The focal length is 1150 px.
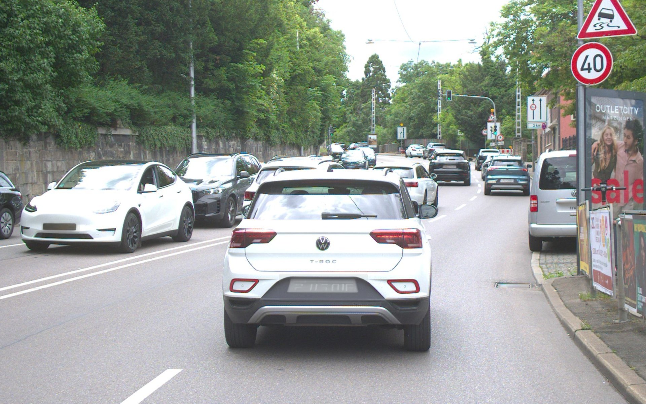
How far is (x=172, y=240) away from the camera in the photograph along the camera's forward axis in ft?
74.3

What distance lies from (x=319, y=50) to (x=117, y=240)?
56.1 m

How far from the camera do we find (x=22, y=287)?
14.8 metres

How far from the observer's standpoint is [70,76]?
3356cm

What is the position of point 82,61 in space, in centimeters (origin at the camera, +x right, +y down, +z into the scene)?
(-670, -380, 3240)

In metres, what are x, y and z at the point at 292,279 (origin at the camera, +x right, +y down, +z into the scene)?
(-0.22, 0.62, 8.83)

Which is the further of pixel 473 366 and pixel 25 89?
pixel 25 89

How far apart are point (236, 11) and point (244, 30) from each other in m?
2.57

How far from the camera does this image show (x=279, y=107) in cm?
5734

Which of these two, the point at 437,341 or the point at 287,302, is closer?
the point at 287,302

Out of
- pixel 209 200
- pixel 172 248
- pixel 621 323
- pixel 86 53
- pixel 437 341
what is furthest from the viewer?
pixel 86 53

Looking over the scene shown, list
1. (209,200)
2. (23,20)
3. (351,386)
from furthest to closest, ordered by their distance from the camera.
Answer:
(23,20)
(209,200)
(351,386)

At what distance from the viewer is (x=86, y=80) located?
3372cm

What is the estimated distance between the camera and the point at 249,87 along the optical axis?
165 ft

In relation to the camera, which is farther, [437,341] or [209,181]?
[209,181]

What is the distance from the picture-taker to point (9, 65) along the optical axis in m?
28.4

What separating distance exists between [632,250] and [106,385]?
5083 mm

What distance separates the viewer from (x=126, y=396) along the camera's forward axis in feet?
26.2

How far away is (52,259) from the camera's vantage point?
1867 cm

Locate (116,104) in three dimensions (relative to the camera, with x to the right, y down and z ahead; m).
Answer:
(-6.25, -2.83, 35.27)

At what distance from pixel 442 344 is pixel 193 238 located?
41.8 ft

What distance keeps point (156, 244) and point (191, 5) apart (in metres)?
21.5

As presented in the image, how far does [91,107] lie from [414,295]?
26.7 m
